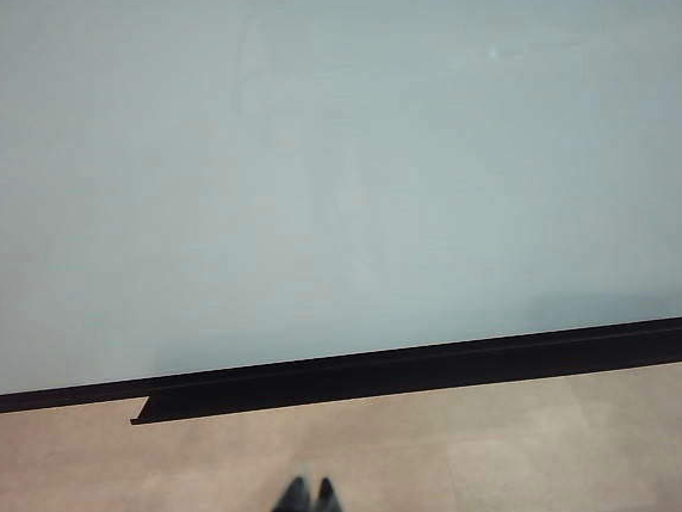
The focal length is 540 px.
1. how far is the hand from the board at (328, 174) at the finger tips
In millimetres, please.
259 mm.
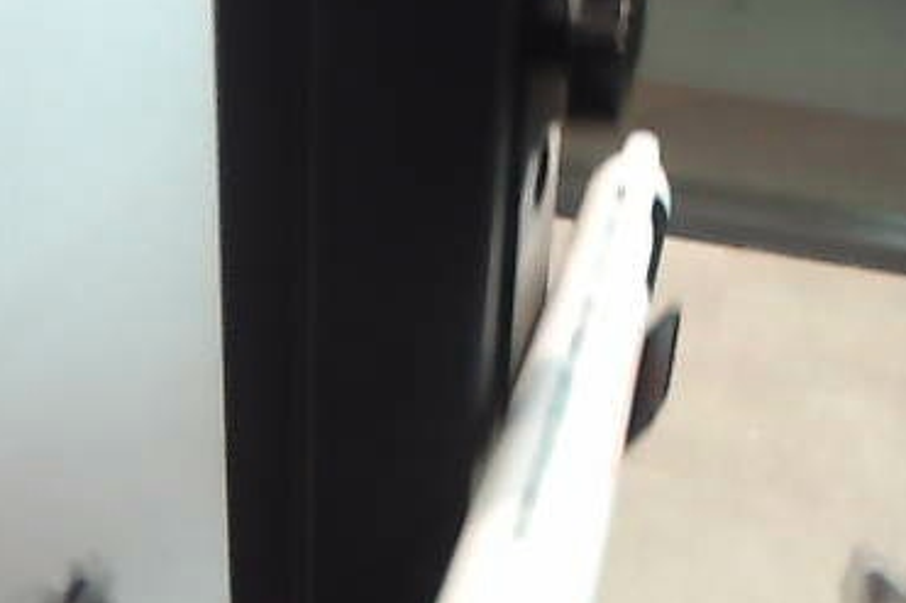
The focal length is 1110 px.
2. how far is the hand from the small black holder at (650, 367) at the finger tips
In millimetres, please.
57 mm.
